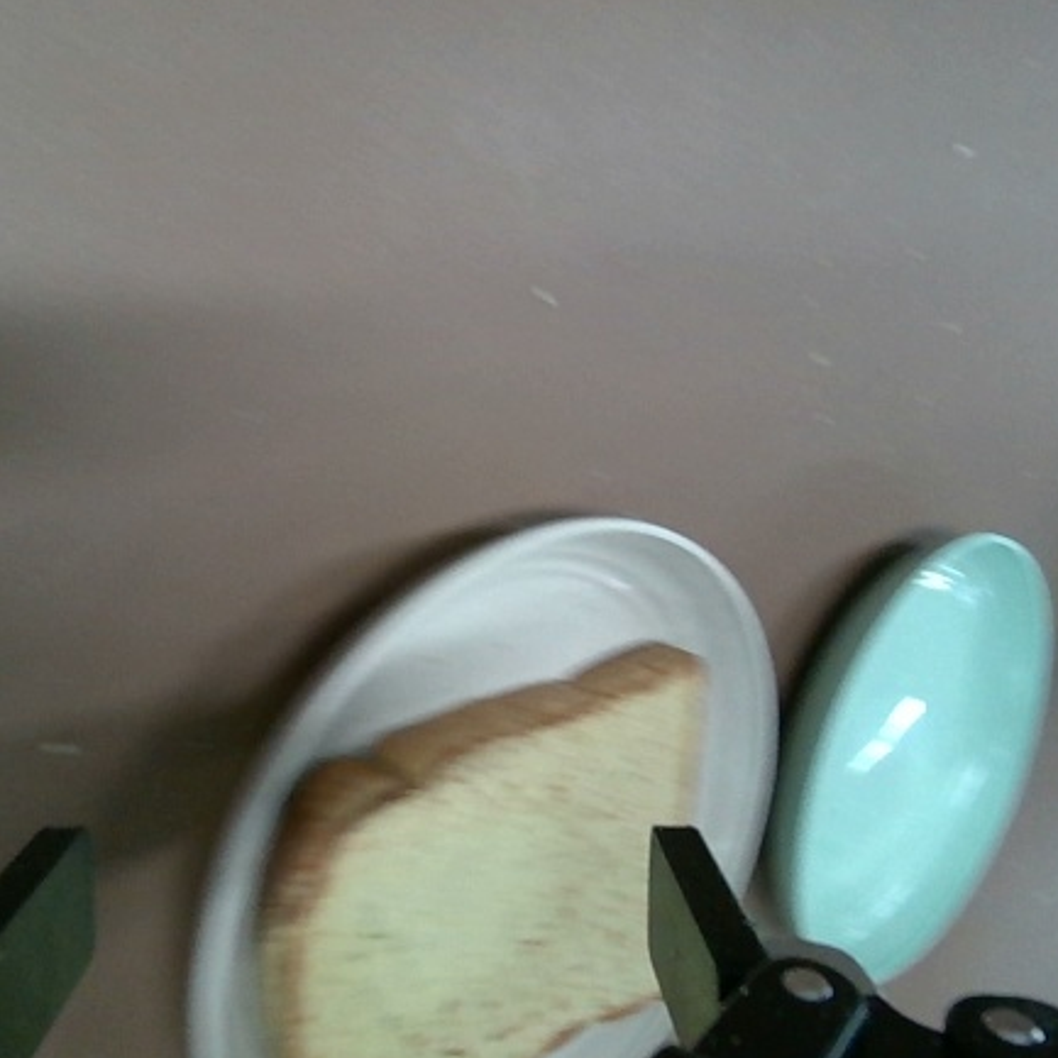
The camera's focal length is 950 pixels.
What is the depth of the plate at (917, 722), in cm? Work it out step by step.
Actual span ≈ 19.3 cm
Edge pixels: (835, 944), (989, 533)
Apparent span = √((989 − 835)² + (944 − 533)²) = 439 px
Distance from the camera = focal length × actual span ÷ apparent span = 950 × 19.3 ÷ 439 = 41.8 cm
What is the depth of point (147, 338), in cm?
19.3
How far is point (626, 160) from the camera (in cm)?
26.5
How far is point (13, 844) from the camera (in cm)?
19.7
